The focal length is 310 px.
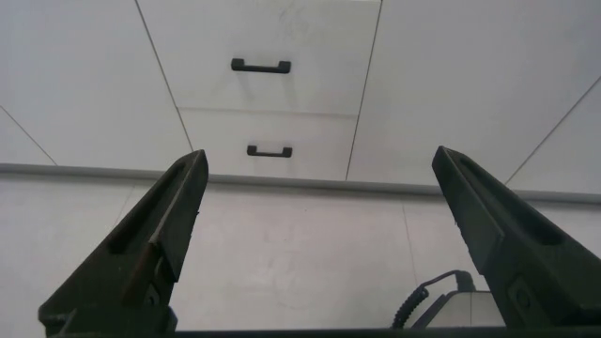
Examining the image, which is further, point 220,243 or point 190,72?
point 220,243

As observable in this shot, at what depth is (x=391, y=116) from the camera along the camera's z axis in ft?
2.03

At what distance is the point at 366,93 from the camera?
57.9cm

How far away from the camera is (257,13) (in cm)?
47.3

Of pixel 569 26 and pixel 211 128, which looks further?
pixel 211 128

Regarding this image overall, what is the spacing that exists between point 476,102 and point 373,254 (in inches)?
16.32

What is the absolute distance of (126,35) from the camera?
1.671 feet

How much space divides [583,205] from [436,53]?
2.490 ft

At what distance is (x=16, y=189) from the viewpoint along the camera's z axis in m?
0.85

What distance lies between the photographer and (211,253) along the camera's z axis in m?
0.76

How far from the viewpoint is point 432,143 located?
67.7cm

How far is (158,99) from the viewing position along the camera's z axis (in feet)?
2.02

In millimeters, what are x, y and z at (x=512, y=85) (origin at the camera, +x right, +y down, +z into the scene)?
(386, -157, 554)

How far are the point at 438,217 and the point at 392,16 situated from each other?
56.7cm

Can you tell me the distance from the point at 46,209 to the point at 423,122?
0.96m

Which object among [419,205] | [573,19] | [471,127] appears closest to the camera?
[573,19]

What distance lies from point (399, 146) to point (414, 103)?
123 mm

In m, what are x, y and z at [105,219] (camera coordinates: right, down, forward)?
(-0.506, 0.122, 0.798)

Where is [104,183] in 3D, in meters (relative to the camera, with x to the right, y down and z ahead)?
(-0.554, 0.032, 0.869)

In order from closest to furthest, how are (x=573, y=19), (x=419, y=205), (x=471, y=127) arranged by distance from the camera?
(x=573, y=19) < (x=471, y=127) < (x=419, y=205)

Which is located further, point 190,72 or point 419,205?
point 419,205

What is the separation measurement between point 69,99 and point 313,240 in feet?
2.04

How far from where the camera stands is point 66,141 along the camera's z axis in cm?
73.2
